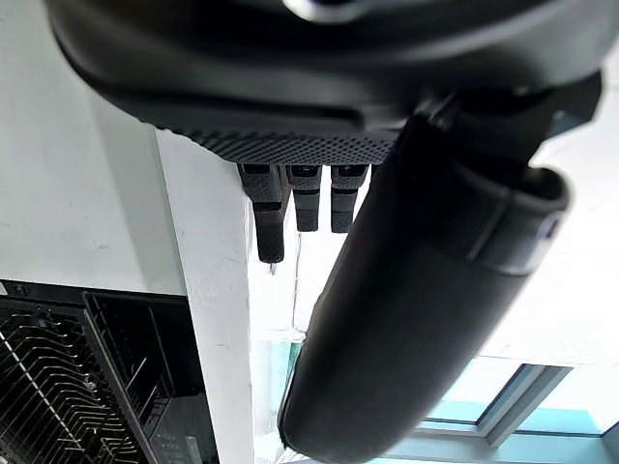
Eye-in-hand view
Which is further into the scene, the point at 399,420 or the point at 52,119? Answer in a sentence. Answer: When the point at 399,420 and the point at 52,119 are compared by camera distance, the farther is the point at 52,119.
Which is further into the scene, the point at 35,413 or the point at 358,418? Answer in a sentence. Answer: When the point at 35,413 and the point at 358,418 are compared by camera distance, the farther is the point at 35,413.
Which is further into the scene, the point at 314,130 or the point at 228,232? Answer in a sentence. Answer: When the point at 314,130 and the point at 228,232 are compared by camera distance, the farther is the point at 228,232.
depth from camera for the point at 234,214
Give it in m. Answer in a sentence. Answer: Along the camera's viewing axis, the point at 234,214 is 0.151 metres out.
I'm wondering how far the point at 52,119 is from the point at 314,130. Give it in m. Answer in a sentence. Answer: From the point at 314,130 to the point at 52,119 it is 0.196 metres.
